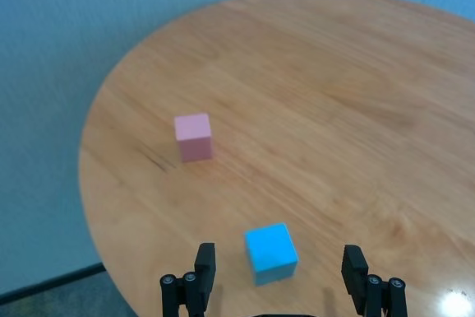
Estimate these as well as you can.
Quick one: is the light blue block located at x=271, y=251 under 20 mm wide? No.
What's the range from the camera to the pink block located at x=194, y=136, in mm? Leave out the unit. 281
